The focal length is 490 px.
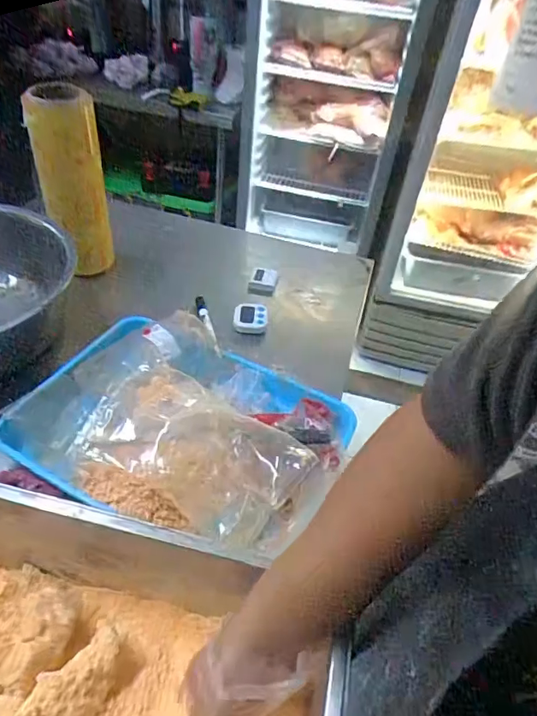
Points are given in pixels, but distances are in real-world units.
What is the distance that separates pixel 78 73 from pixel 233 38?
2.004 feet

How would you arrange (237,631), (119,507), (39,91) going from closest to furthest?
(237,631), (119,507), (39,91)

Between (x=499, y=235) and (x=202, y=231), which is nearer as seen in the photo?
(x=202, y=231)

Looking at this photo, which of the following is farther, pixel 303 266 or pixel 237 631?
pixel 303 266

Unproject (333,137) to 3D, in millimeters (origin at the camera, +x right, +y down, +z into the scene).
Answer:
(264, -900, 2015)

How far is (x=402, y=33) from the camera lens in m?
2.19

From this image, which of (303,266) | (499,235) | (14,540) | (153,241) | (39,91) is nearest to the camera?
(14,540)

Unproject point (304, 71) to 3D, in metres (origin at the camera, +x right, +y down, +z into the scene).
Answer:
(0.156, -1.232, 2.115)

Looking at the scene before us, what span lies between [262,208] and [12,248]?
4.796 ft

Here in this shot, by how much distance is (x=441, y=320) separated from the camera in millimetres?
2045

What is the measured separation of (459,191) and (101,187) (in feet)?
4.73

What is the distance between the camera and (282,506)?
609 mm

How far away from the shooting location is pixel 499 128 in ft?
5.39

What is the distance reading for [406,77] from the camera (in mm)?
1772

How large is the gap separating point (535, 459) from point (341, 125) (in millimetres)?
2095

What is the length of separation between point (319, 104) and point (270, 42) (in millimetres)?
302

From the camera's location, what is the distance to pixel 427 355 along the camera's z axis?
2.11 m

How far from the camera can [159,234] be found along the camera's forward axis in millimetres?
1123

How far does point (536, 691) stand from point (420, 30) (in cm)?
207.9

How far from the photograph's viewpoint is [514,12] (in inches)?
66.42

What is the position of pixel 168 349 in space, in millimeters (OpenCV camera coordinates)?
(-145, -13, 709)

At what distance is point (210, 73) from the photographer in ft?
7.85

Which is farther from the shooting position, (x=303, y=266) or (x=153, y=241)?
(x=303, y=266)
